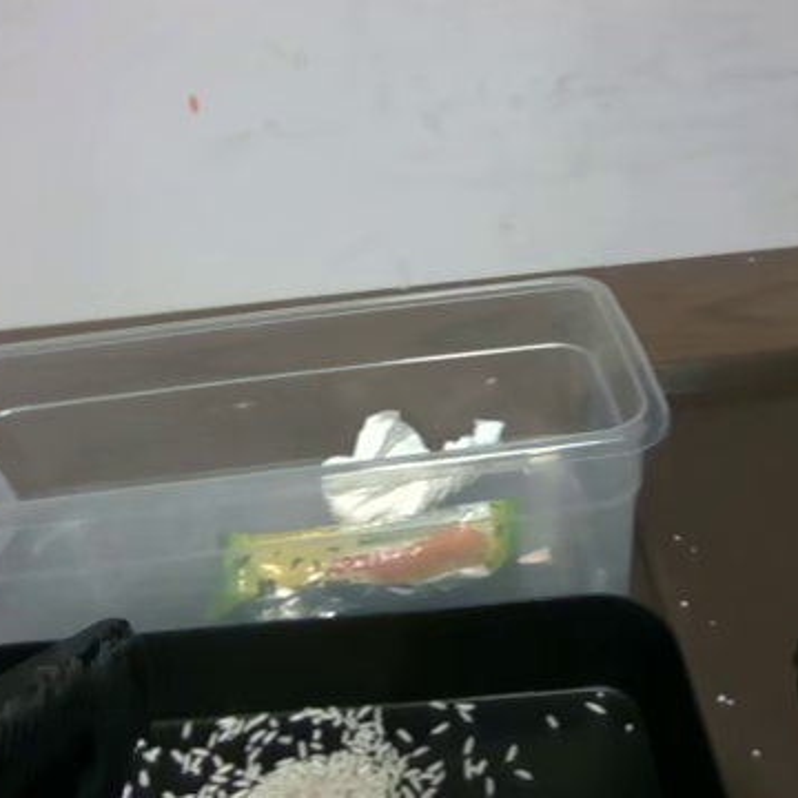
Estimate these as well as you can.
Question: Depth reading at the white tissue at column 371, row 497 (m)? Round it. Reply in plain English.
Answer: The distance between the lens and the white tissue at column 371, row 497 is 0.24 m.

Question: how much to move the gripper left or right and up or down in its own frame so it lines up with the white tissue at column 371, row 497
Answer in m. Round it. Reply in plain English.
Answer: Aligning the claw with the white tissue at column 371, row 497 in gripper coordinates takes 0.03 m left and 0.06 m down.

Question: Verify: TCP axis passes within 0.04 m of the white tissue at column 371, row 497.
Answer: no

